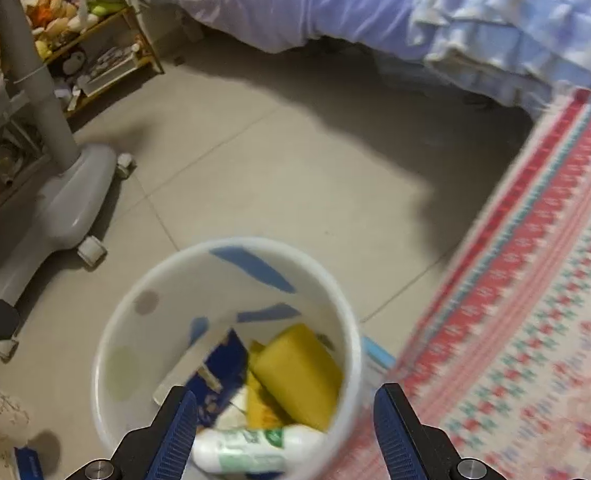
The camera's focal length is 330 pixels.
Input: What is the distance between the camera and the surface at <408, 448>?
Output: 2.9 in
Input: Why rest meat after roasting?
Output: So it keeps its juices
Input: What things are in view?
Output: Bin, patterned fabric, bed covers, wheeled stand, shelf, tiled floor, gripper
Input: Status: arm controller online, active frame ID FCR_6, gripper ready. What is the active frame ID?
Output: FCR_6
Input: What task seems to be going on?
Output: The gripper seems to be reaching toward a white bin to pick something up or drop something in.
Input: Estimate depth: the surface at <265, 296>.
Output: 11.7 in
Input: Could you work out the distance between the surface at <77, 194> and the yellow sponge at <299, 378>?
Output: 27.1 in
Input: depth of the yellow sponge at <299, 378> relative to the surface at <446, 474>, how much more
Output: 8.2 in
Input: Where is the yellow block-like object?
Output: Inside the white bin
